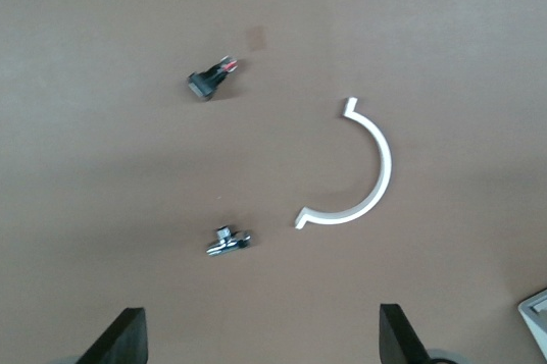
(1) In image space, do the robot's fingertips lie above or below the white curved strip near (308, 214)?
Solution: Below.
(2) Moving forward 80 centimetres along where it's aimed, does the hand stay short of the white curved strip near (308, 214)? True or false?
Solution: False.
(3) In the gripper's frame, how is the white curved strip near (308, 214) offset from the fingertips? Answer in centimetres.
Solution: Right by 3.6 centimetres, down by 4.0 centimetres and forward by 38.4 centimetres.
